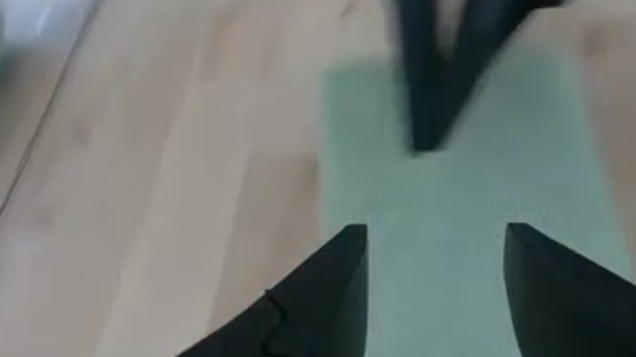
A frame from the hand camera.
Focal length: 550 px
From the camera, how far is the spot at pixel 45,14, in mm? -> 366
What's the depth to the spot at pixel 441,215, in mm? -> 227
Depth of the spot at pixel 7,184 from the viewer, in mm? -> 300
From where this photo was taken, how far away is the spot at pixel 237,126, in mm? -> 280
